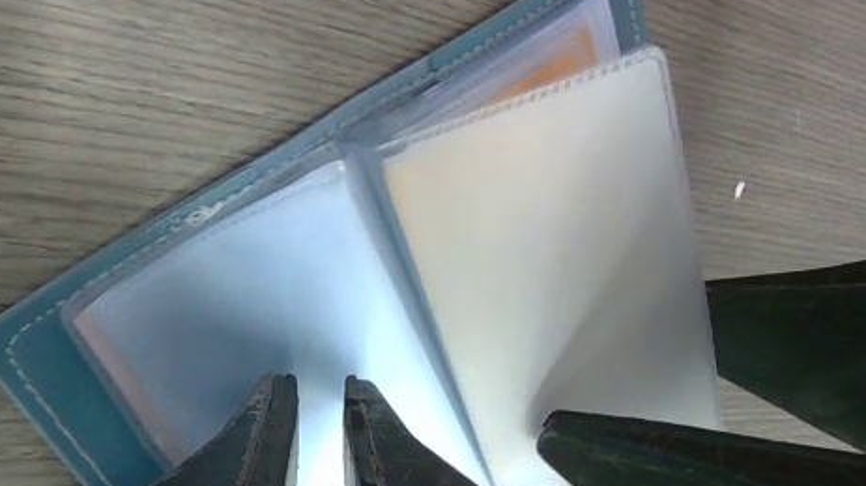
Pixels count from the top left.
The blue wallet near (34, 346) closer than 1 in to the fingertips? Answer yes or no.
No.
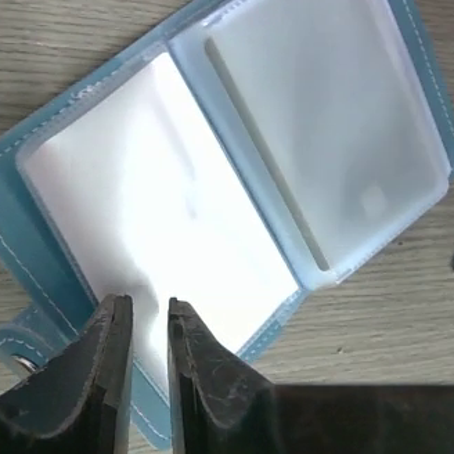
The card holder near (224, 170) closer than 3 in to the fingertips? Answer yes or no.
Yes.
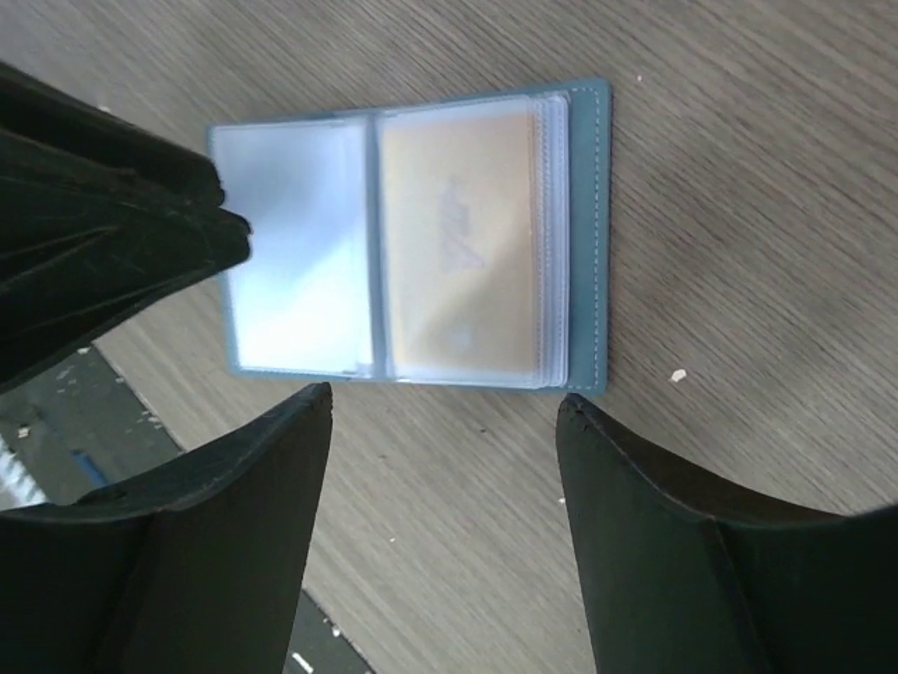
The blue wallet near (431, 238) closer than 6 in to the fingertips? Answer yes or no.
Yes.
